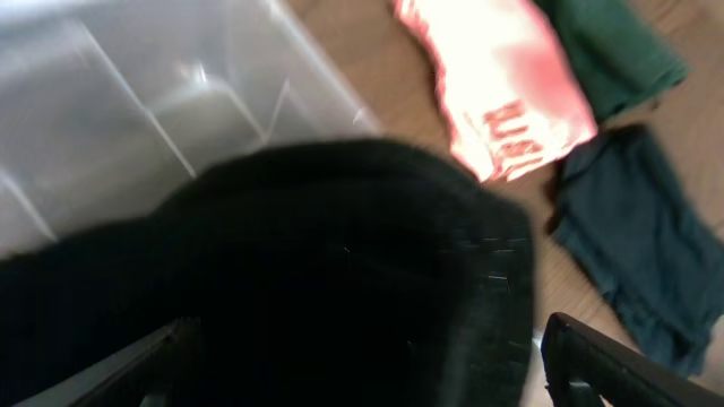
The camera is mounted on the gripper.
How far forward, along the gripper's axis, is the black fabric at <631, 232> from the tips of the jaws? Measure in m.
0.272 m
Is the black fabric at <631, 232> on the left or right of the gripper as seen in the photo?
right
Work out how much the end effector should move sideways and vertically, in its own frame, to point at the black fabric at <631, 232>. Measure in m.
right by 0.290 m / down by 0.130 m
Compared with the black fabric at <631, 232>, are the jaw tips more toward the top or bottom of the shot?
bottom
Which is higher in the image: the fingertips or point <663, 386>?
the fingertips
